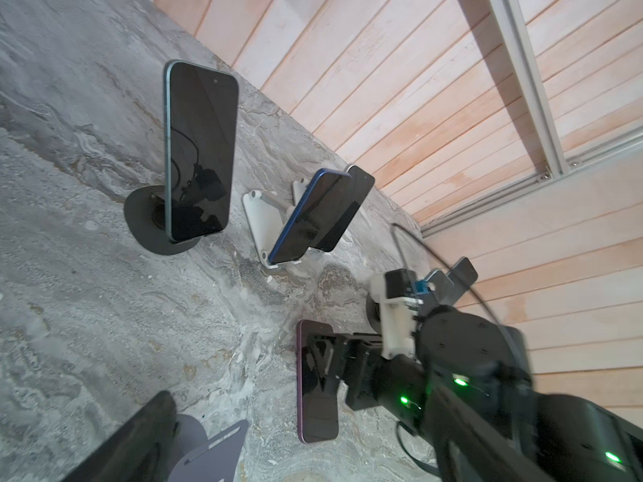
distance the spot at (207, 268) and the spot at (70, 223)
I need it in m. Return JSON.
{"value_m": 0.138}
What's the depth to the spot at (92, 387), in m? Return JSON.
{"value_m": 0.209}
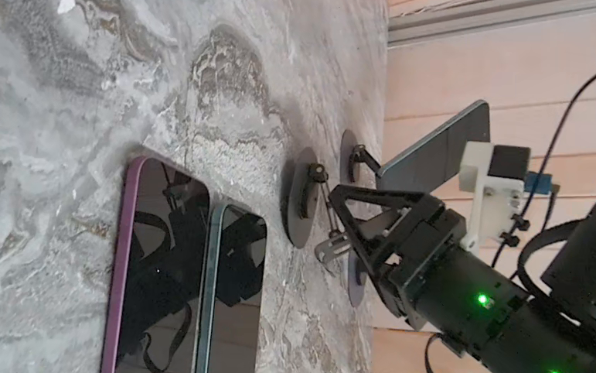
distance the spot at (338, 32) and the spot at (239, 358)
I need it in m. Return JSON.
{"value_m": 0.389}
What's the depth to the spot at (72, 353), in m? Return JSON.
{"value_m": 0.217}
